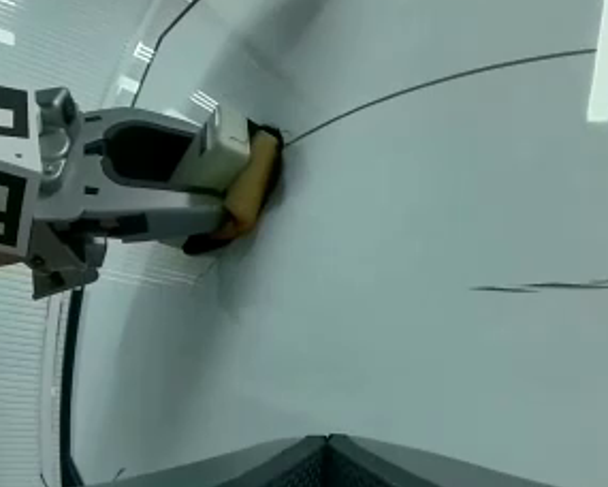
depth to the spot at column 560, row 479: 70 mm.
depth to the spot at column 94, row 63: 912 mm.
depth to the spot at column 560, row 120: 100 mm.
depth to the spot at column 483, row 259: 110 mm.
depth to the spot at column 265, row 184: 207 mm.
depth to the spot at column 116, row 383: 341 mm.
